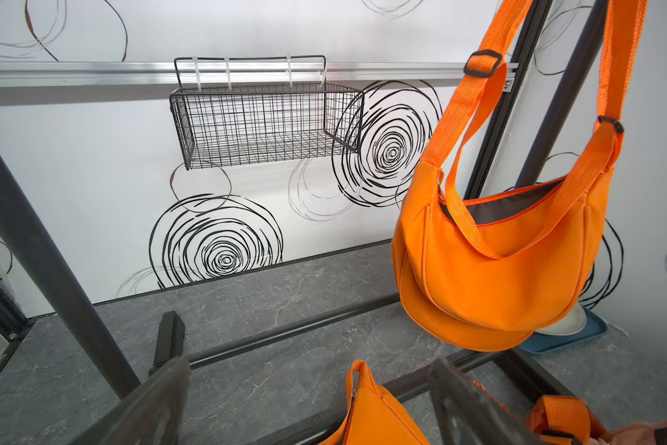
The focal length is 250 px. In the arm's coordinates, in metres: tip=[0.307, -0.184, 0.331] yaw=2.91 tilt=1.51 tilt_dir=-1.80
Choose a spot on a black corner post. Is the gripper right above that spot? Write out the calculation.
Black corner post: pixel (20, 218)
Where the gripper would land: below the picture
Error right in the picture ≈ -0.202 m
Error up in the picture ≈ 0.096 m
Picture right, in the arm's axes = (cos(yaw), sin(yaw)) = (cos(2.91), sin(2.91)) = (-0.973, 0.230)
Picture up, in the arm's axes = (-sin(yaw), cos(yaw)) = (-0.230, -0.973)
Move = error right × picture right + error up × picture up = -0.202 × (-0.973, 0.230) + 0.096 × (-0.230, -0.973) = (0.174, -0.140) m
Goal = tip + move = (0.307, -0.184) + (0.174, -0.140) = (0.481, -0.324) m
Distance to move = √(0.174² + (-0.140)²) = 0.223 m
Lined up (within 0.02 m)? 0.223 ≥ 0.02, so no
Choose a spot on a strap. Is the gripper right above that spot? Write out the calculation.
Strap: pixel (601, 162)
Where the gripper would land: below the picture
Error right in the picture ≈ 0.296 m
Error up in the picture ≈ 0.189 m
Picture right, in the arm's axes = (cos(yaw), sin(yaw)) = (cos(2.91), sin(2.91)) = (-0.973, 0.230)
Picture up, in the arm's axes = (-sin(yaw), cos(yaw)) = (-0.230, -0.973)
Move = error right × picture right + error up × picture up = 0.296 × (-0.973, 0.230) + 0.189 × (-0.230, -0.973) = (-0.331, -0.116) m
Goal = tip + move = (0.307, -0.184) + (-0.331, -0.116) = (-0.024, -0.300) m
Distance to move = √((-0.331)² + (-0.116)²) = 0.351 m
Lined up (within 0.02 m)? 0.351 ≥ 0.02, so no
